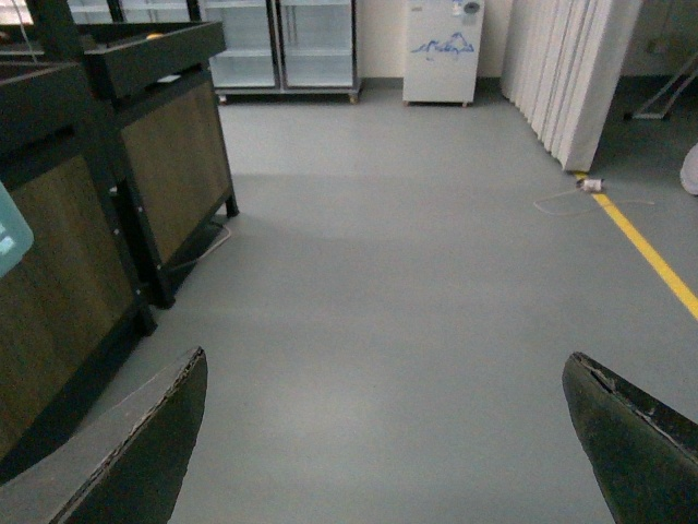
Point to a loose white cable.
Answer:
[555, 197]

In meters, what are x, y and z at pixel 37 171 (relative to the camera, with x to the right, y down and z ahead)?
(-0.636, -0.194, 0.877)

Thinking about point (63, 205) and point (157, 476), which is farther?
point (63, 205)

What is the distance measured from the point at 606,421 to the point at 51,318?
108.0cm

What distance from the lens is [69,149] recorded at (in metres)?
0.957

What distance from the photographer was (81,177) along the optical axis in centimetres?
99.6

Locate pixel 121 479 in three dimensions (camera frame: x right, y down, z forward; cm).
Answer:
(-3.6, 3.4, 6.8)

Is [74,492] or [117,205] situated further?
[117,205]

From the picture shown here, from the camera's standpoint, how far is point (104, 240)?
3.517 feet

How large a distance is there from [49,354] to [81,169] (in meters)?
0.417

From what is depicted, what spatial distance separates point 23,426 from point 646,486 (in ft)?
3.568

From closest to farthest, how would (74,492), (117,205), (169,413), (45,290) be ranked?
1. (74,492)
2. (169,413)
3. (45,290)
4. (117,205)

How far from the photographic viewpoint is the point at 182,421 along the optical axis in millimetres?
85

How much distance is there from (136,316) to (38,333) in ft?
1.087

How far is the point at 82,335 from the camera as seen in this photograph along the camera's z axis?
1.002m

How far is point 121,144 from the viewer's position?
3.685 feet

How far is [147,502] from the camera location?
0.076m

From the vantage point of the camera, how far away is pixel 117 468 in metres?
0.066
